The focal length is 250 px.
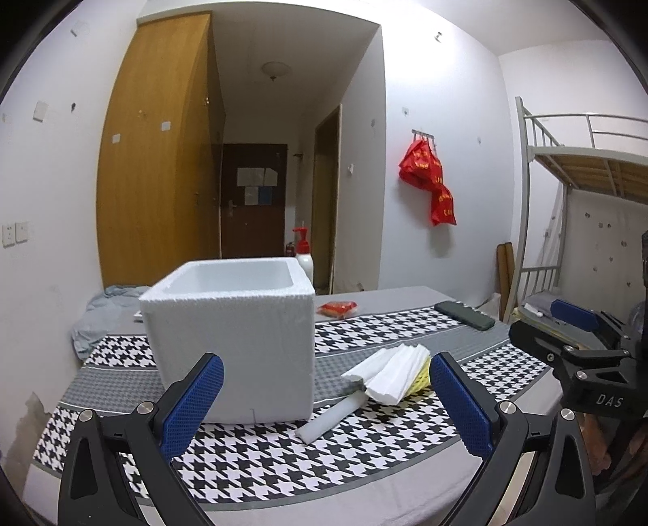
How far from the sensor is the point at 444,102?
1323mm

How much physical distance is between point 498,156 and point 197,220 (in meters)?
2.651

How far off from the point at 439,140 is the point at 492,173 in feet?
2.209

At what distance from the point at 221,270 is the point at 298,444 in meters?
0.244

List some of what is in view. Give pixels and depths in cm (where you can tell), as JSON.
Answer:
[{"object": "bunk bed", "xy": [594, 173]}, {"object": "grey cloth", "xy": [99, 314]}, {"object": "white foam stick", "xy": [330, 419], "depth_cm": 24.4}, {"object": "white foam box", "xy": [239, 336], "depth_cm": 20.4}, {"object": "yellow foam net", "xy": [421, 378]}]

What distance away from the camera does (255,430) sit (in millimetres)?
228

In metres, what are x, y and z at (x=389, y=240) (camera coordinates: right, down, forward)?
(0.381, -0.254, 1.474)

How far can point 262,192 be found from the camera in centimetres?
345.7

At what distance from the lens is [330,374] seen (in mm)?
339

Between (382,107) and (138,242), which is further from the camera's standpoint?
(382,107)

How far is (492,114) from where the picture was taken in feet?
4.841

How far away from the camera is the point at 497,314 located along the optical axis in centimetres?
180.2

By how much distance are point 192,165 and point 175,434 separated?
1.876 meters

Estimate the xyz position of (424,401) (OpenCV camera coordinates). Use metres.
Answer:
(0.127, 0.154, 0.278)

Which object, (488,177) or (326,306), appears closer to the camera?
(326,306)

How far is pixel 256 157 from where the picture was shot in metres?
3.274

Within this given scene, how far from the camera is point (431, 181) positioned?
1335 millimetres

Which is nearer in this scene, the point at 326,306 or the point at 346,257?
the point at 326,306
